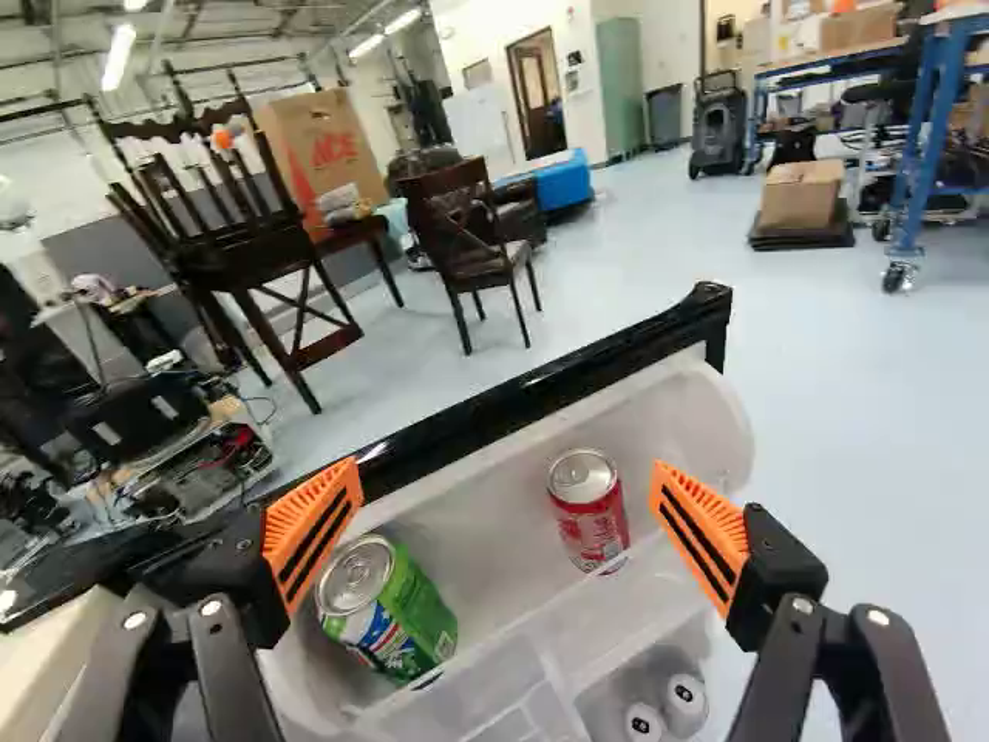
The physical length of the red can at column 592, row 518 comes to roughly 9.6 centimeters.
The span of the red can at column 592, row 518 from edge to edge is 5.1 centimeters.
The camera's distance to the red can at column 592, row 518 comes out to 26.9 centimeters.
